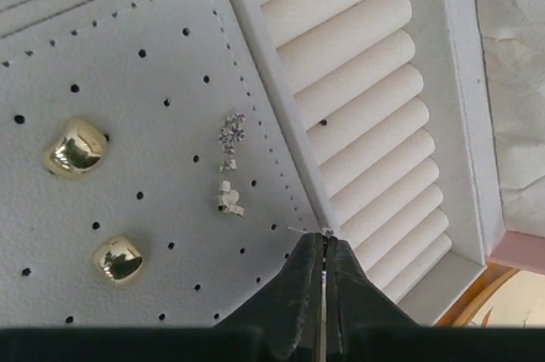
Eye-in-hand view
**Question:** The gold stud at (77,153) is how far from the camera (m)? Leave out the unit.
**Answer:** 0.100

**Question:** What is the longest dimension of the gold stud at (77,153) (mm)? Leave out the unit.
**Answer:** 12

